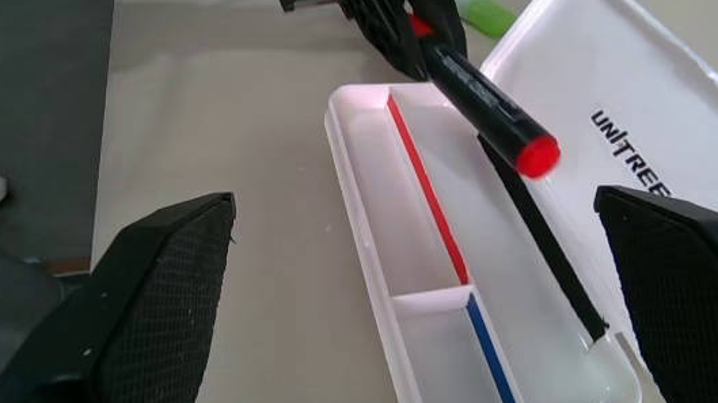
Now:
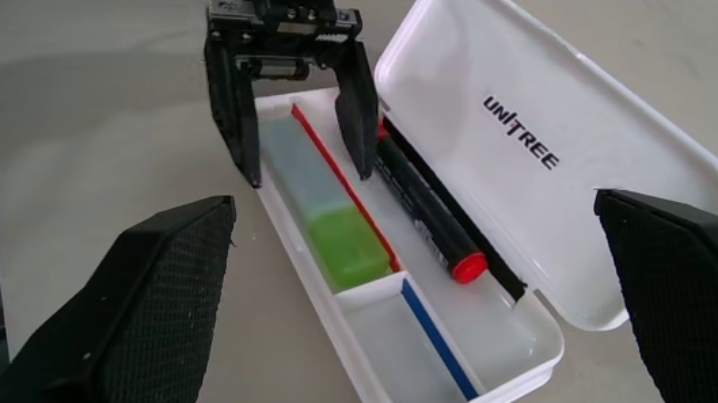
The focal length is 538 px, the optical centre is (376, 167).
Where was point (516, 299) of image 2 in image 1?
[594, 339]
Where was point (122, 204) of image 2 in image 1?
[209, 172]
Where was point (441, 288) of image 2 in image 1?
[510, 311]
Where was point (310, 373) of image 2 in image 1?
[354, 374]
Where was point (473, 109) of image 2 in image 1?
[578, 122]
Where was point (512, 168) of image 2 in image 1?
hidden
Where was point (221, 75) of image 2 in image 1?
moved
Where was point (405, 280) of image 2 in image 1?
[471, 294]
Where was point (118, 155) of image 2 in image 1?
[214, 124]
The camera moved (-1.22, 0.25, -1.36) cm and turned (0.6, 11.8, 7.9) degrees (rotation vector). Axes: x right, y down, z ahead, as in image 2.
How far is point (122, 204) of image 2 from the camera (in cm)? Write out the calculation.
Same point in image 1: (209, 172)
Lens distortion: small
With the camera's turn undone = (209, 172) rotated by (-0.6, -11.8, -7.9) degrees = (81, 212)
Disparity in x = 81 − 122 = -41 px
Pixels from centre = 81 − 376 = -295 px
Depth = (focal length × move right − pixels from centre × move ahead) / disparity = (538 × (-1.22) − (-295) × (-1.36)) / (-41) = (-656.36 − 401.2) / (-41) = -1057.56 / (-41) = 25.8 cm
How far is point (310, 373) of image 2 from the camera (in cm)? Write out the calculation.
Same point in image 1: (354, 374)
Lens distortion: small
With the camera's turn undone = (354, 374) rotated by (-0.6, -11.8, -7.9) degrees = (271, 395)
Disparity in x = 271 − 310 = -39 px
Pixels from centre = 271 − 376 = -105 px
Depth = (focal length × move right − pixels from centre × move ahead) / disparity = (538 × (-1.22) − (-105) × (-1.36)) / (-39) = (-656.36 − 142.8) / (-39) = -799.16 / (-39) = 20.5 cm
